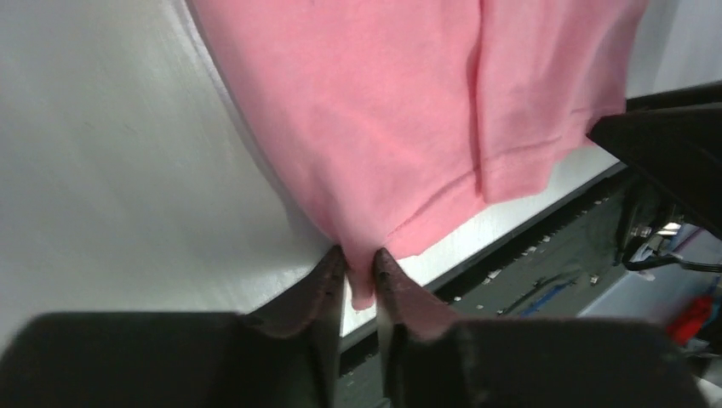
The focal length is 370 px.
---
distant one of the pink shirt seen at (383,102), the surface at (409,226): the surface at (409,226)
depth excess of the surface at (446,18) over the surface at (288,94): 2.0 cm
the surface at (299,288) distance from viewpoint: 9.8 cm
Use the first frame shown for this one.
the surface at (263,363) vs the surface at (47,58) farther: the surface at (47,58)
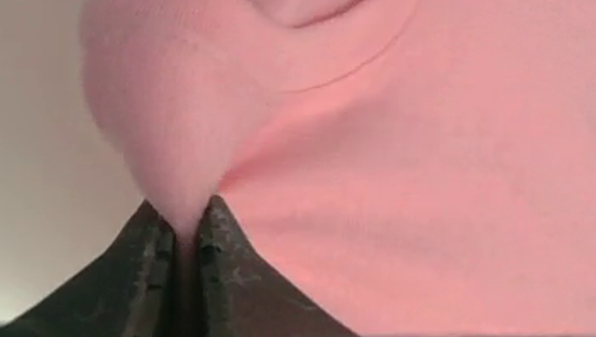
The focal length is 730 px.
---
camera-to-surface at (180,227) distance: 12.9 cm
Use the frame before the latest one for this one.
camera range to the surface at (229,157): 11.2 cm
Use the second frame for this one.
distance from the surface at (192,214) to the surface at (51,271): 26.2 cm
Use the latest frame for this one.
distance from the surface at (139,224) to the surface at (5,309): 26.4 cm
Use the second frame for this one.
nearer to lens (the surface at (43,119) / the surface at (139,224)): the surface at (139,224)
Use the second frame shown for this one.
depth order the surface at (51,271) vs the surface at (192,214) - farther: the surface at (51,271)
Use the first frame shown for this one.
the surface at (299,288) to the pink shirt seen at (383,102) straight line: 7.1 cm
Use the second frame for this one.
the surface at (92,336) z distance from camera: 7.8 cm
